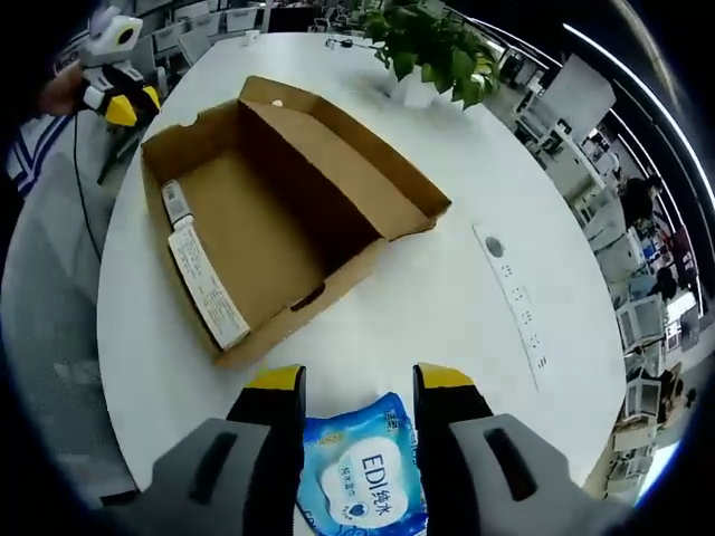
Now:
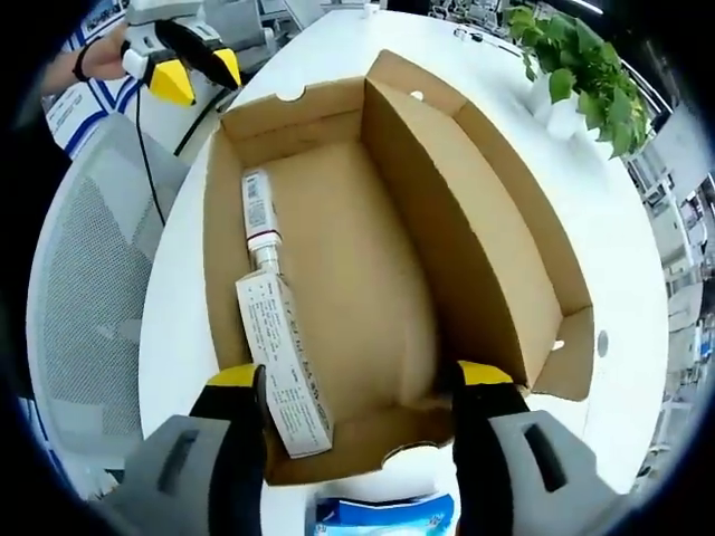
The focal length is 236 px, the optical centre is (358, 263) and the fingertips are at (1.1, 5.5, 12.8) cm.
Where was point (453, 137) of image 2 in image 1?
[310, 127]
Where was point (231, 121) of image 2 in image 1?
[150, 147]
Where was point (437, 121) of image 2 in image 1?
[296, 118]
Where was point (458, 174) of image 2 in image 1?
[316, 152]
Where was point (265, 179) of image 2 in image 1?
[178, 186]
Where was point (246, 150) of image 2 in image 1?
[161, 169]
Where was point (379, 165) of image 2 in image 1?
[257, 160]
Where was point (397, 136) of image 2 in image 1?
[267, 137]
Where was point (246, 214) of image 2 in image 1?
[169, 210]
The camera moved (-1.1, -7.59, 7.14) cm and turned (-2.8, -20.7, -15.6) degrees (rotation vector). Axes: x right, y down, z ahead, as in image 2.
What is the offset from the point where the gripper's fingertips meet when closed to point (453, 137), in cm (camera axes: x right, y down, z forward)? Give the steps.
Match in image 1: (310, 127)
Lens distortion: too large to triangulate
Depth by eye ≈ 20.2 cm
Right of the camera ≈ 9.6 cm
Down from the camera ≈ -12.8 cm
From the fingertips = (right, down, depth) − fingertips = (9.6, -12.8, 20.2) − (1.1, 5.5, 12.8) = (8.5, -18.3, 7.4) cm
Would the fingertips close on that exact spot? no
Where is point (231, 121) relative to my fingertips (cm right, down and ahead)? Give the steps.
Match in image 1: (150, 147)
Lens distortion: too large to triangulate
Depth by eye ≈ 17.3 cm
Right of the camera ≈ -12.3 cm
Down from the camera ≈ -13.8 cm
From the fingertips = (right, down, depth) − fingertips = (-12.3, -13.8, 17.3) − (1.1, 5.5, 12.8) = (-13.4, -19.3, 4.5) cm
Would the fingertips close on that exact spot? no
